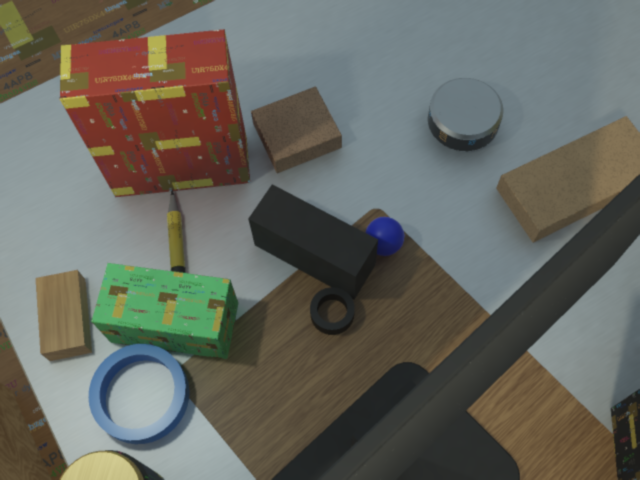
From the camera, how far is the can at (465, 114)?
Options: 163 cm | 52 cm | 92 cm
92 cm
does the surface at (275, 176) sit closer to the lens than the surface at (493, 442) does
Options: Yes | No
No
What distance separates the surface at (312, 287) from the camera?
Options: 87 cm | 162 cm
87 cm
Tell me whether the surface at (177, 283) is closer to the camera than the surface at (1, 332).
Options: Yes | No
Yes
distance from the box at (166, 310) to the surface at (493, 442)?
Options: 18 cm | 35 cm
35 cm
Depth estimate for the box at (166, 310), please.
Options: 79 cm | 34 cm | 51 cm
79 cm
